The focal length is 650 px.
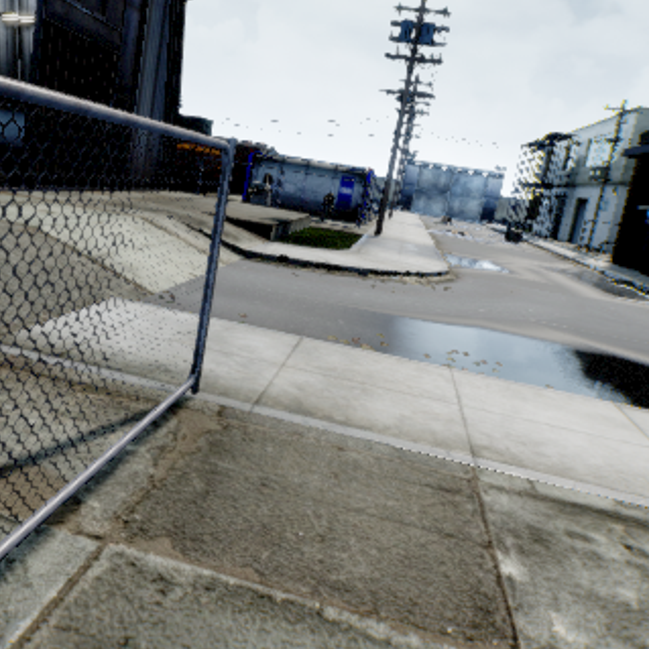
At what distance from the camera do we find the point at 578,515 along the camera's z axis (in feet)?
16.1

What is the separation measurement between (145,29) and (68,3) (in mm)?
5648

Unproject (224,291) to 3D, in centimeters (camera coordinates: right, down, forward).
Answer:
(-181, -61, 1136)

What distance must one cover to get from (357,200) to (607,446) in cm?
3029

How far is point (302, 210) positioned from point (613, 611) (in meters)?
34.5

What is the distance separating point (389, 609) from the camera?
3.38 metres

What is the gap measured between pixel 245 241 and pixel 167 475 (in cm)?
1345

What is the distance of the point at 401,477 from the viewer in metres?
4.91

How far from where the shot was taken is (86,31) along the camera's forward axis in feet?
57.1

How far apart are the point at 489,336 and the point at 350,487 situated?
7734 millimetres

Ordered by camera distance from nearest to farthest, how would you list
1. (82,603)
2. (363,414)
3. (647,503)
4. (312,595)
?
1. (82,603)
2. (312,595)
3. (647,503)
4. (363,414)

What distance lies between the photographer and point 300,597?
3.30 metres

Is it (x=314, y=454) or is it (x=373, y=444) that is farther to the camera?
(x=373, y=444)

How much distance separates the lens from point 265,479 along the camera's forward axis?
4.42m

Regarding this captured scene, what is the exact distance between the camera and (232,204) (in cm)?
2495

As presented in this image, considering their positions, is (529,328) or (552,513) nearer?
(552,513)

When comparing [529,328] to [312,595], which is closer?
[312,595]

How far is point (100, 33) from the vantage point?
1822cm

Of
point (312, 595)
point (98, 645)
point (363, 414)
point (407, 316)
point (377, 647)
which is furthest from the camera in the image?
point (407, 316)

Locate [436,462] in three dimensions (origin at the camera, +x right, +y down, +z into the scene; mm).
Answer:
(832, 1055, 5302)

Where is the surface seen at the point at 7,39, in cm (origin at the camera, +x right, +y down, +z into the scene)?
(-1330, -1194, 2508)

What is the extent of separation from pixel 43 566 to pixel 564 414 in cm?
572

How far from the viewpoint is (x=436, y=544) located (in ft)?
13.4
